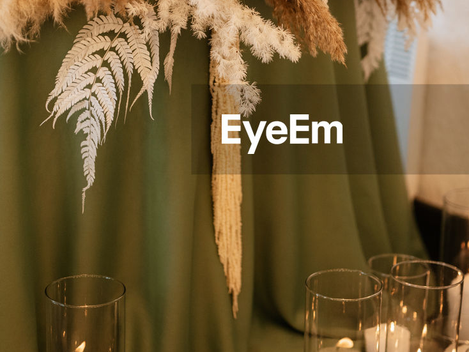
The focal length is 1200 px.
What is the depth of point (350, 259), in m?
1.891
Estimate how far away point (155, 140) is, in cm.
159.4
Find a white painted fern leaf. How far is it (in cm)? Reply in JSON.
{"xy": [103, 78], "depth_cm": 151.6}
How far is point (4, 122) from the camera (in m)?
1.509
